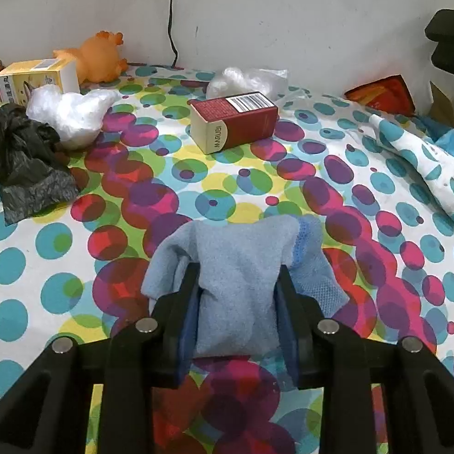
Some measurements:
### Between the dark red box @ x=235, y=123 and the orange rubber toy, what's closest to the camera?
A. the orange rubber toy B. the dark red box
B

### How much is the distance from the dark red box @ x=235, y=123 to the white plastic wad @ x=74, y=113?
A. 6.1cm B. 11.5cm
B

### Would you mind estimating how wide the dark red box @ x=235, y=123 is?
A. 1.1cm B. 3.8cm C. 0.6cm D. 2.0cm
B

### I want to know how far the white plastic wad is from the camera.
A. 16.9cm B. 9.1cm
A

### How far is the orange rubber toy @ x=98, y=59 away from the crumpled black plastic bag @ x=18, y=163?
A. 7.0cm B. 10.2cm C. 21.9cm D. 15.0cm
D

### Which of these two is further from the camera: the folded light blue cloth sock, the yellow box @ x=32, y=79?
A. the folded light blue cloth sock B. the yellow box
B

